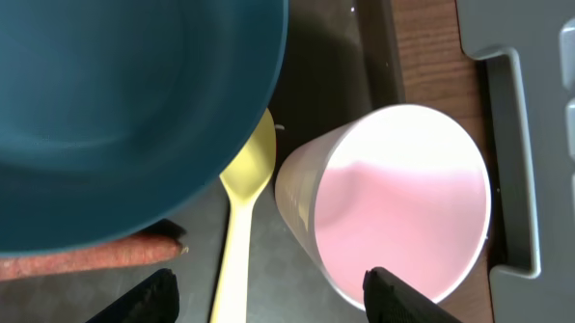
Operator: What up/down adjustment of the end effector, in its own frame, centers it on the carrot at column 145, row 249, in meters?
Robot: 0.032 meters down
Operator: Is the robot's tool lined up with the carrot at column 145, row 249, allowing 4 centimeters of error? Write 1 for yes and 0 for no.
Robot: 0
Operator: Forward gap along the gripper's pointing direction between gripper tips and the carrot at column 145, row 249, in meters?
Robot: 0.055 meters
